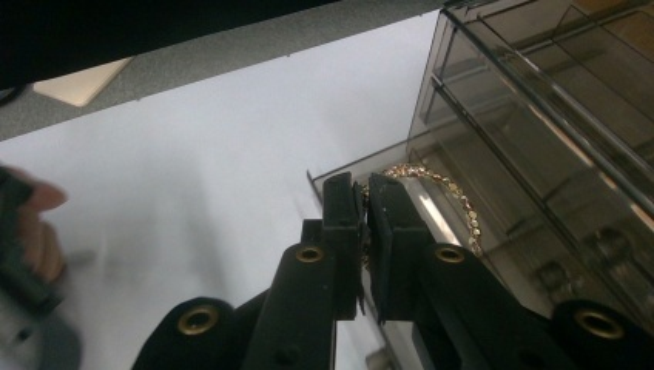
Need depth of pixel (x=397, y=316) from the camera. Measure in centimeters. It's 8.0 cm away.
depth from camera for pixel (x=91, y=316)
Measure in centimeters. Pixel (x=91, y=316) sits about 18.5 cm away.
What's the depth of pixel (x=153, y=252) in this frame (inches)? Around 7.9 in.
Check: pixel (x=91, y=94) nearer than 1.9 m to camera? yep
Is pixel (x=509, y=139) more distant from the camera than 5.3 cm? yep
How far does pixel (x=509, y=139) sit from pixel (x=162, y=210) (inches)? Somewhere around 7.8 in.
